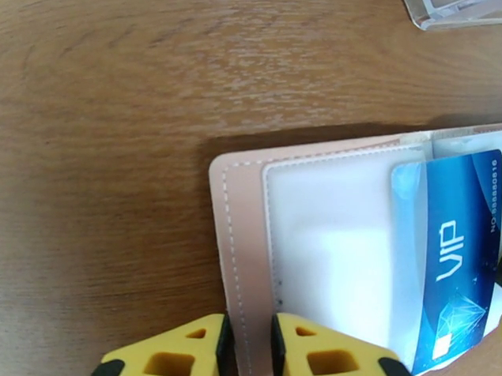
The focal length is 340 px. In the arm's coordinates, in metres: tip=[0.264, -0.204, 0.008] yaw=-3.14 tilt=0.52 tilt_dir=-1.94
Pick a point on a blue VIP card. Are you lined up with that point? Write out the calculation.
Blue VIP card: pixel (449, 197)
Where the gripper would land: (264, 320)
Gap right in the image ~ 0.057 m
Gap up in the image ~ 0.036 m
Image right, in the arm's axes = (cos(yaw), sin(yaw)) = (cos(-3.14), sin(-3.14)) = (-1.000, -0.002)
Image up, in the arm's axes = (-sin(yaw), cos(yaw)) = (0.002, -1.000)
Move = gap right * image right + gap up * image up = 0.057 * (-1.000, -0.002) + 0.036 * (0.002, -1.000) = (-0.057, -0.036) m
New position = tip + move = (0.264, -0.204) + (-0.057, -0.036) = (0.207, -0.240) m
Distance to move = sqrt((-0.057)**2 + (-0.036)**2) = 0.067 m
Lined up (within 0.02 m)? 0.067 >= 0.02, so no
